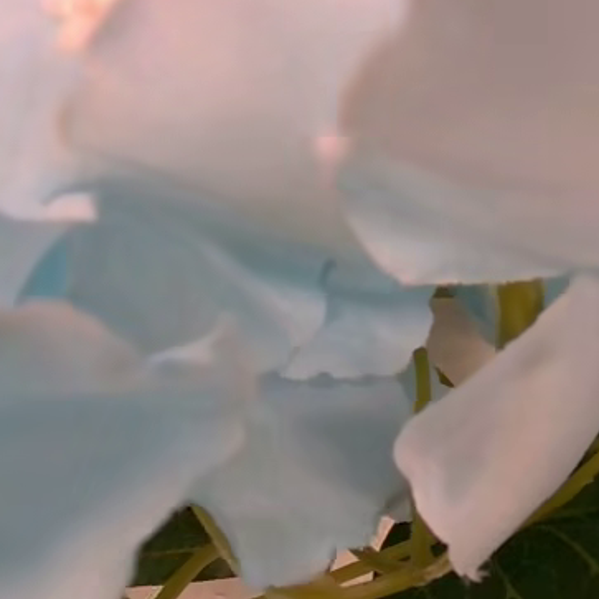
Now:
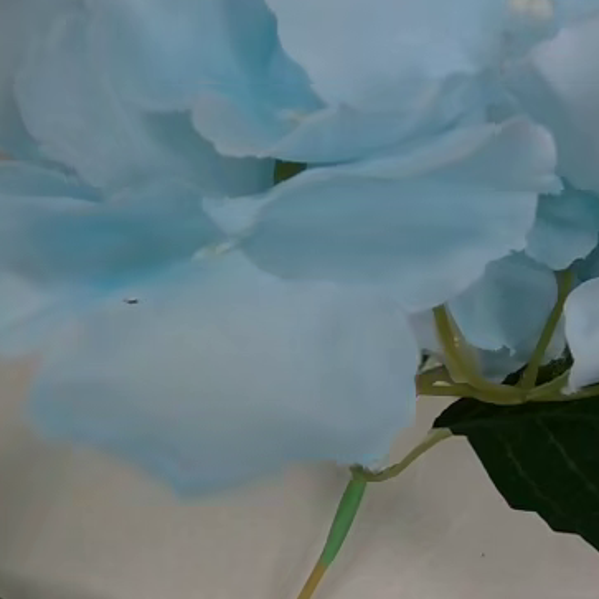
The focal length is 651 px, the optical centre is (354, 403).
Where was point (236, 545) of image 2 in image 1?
out of view
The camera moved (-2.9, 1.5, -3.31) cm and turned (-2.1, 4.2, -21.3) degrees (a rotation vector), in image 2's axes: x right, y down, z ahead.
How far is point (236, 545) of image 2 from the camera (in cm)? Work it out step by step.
In image 1: out of view, so can't triangulate
Depth by eye ≈ 18.0 cm
